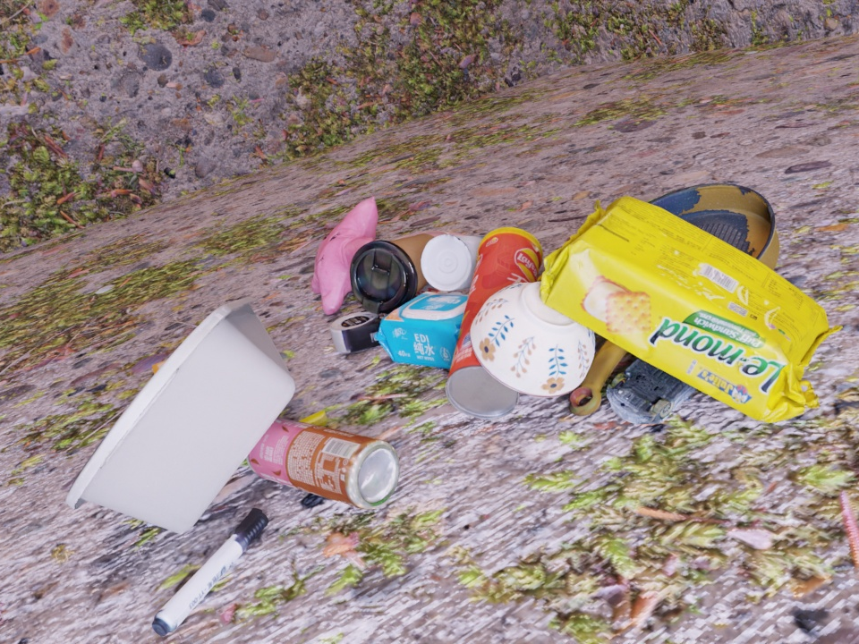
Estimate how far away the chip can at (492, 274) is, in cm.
81.9
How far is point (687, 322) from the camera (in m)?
0.67
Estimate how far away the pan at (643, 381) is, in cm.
83.2
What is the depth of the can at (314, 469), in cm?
70.8
